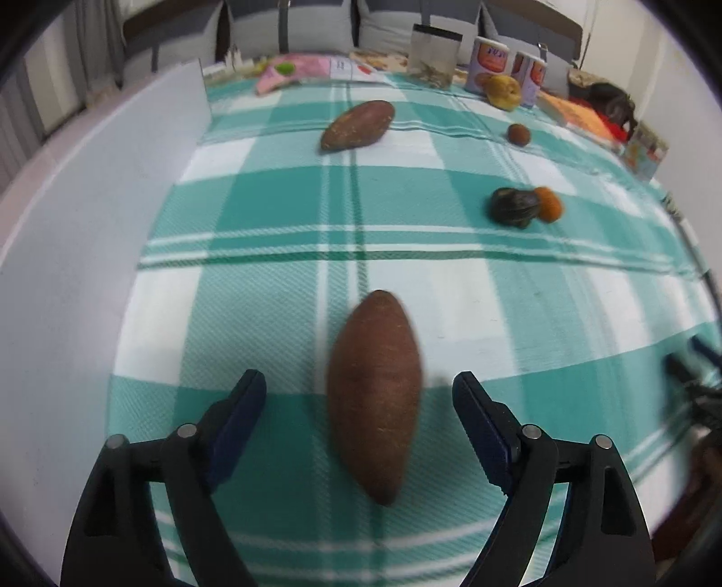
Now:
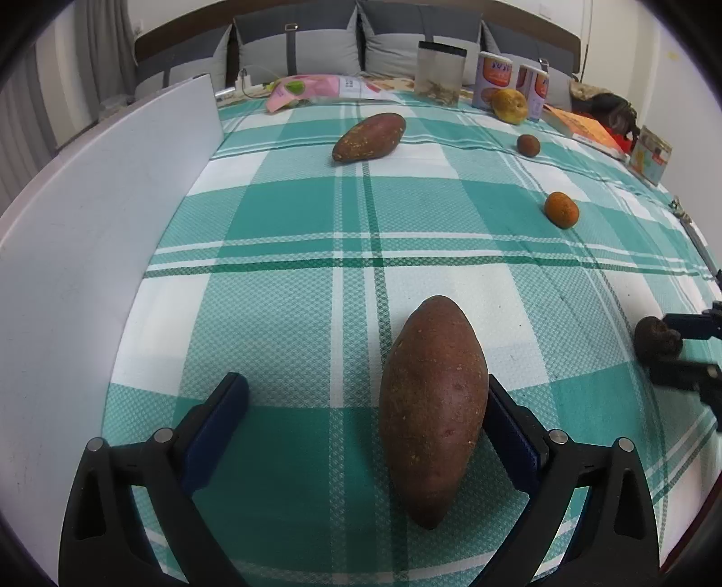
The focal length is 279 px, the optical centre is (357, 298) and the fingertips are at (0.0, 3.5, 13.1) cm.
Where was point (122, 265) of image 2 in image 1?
[117, 259]
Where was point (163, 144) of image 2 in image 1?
[152, 135]
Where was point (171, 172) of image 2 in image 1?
[162, 162]
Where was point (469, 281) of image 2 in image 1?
[447, 275]
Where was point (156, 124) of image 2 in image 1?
[145, 115]
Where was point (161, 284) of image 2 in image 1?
[156, 277]
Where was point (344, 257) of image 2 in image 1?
[329, 250]
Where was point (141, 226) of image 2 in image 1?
[133, 219]
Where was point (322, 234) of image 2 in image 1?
[308, 226]
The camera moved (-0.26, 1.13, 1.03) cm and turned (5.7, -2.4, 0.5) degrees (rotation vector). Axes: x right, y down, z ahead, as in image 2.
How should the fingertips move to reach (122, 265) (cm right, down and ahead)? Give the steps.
Same point in image 1: (117, 259)
Lens distortion: too large to triangulate
Depth ~ 13.9 cm
Right of the camera ~ -16.0 cm
Down from the camera ~ -2.3 cm
From the fingertips = (right, down, depth) - fingertips = (-16.0, -2.3, 13.9) - (0.0, 3.5, 13.1) = (-16.0, -5.8, 0.8) cm
Between the fingers? no
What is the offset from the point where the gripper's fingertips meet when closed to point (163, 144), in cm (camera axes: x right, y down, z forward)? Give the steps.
Same point in image 1: (152, 135)
Lens distortion: too large to triangulate
Depth ~ 17.4 cm
Right of the camera ~ -17.2 cm
Down from the camera ~ -13.7 cm
From the fingertips = (right, down, depth) - fingertips = (-17.2, -13.7, 17.4) - (0.0, 3.5, 13.1) = (-17.2, -17.2, 4.3) cm
Between the fingers? no
